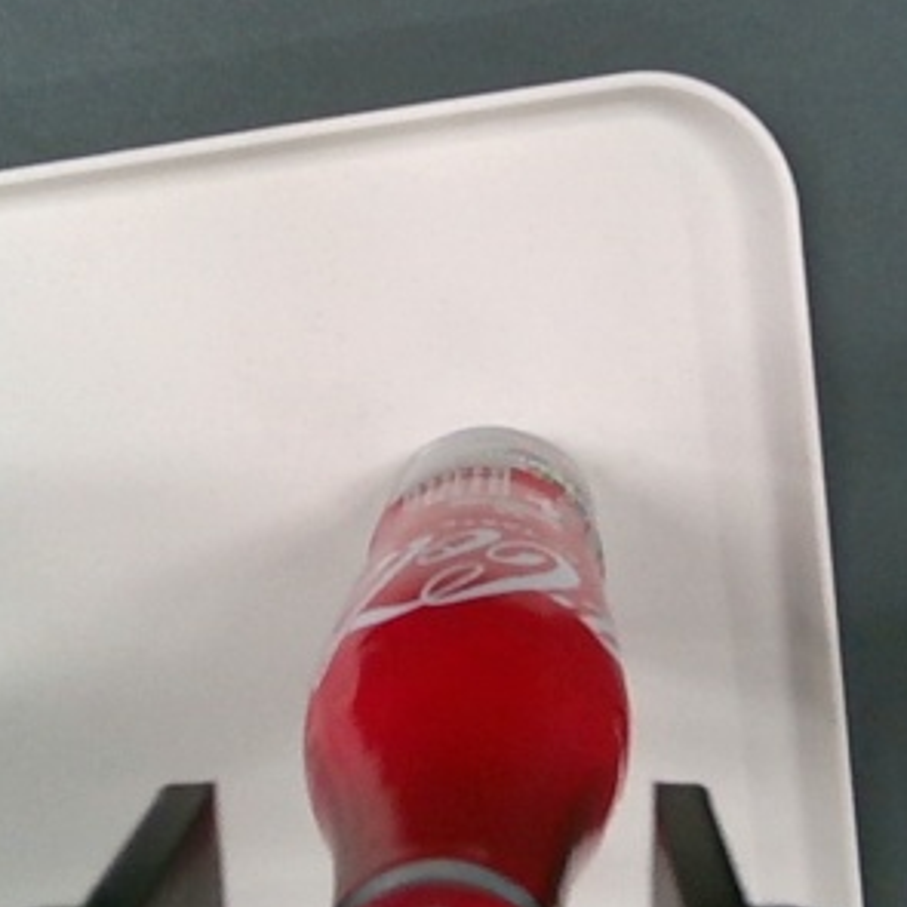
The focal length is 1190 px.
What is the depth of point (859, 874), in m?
0.314
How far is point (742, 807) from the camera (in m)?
0.307
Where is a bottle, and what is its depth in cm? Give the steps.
Pixel: (468, 708)
Edges: (312, 794), (610, 804)
Size in the image = sqrt((610 - 312)^2 + (804 - 794)^2) = 298 px
True size: about 4.0 cm
Distance from the camera = focal length * true size / size in the image = 1190 * 4.0 / 298 = 16.0 cm
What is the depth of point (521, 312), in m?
0.282
